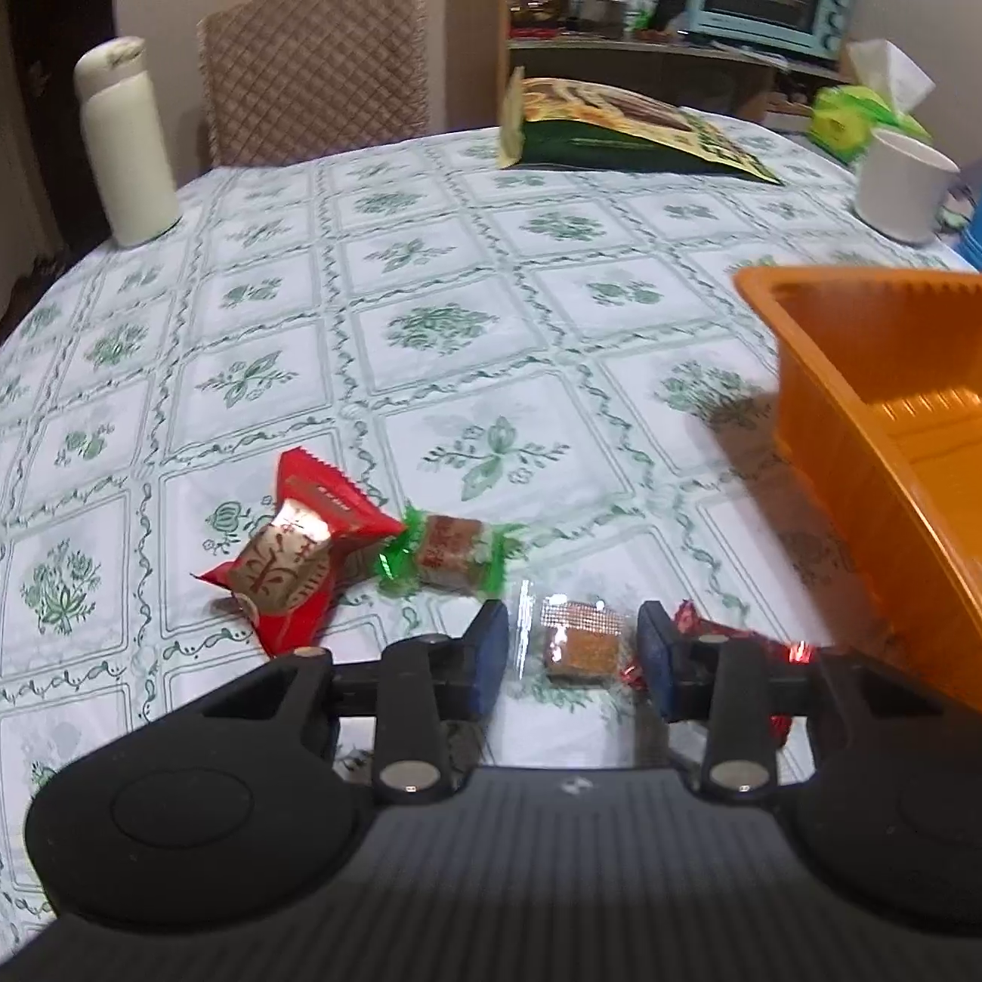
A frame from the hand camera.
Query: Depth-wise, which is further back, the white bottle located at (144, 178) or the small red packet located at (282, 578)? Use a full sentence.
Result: Between the white bottle located at (144, 178) and the small red packet located at (282, 578), the one lying at greater depth is the white bottle.
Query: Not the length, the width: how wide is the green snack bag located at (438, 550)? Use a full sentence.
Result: Measured across, the green snack bag located at (438, 550) comes to 0.9 inches.
